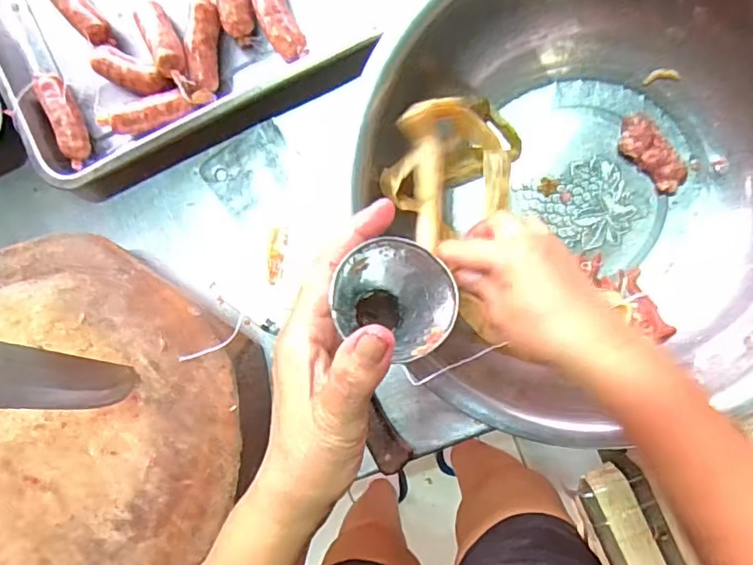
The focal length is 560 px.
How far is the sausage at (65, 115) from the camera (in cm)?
54.7
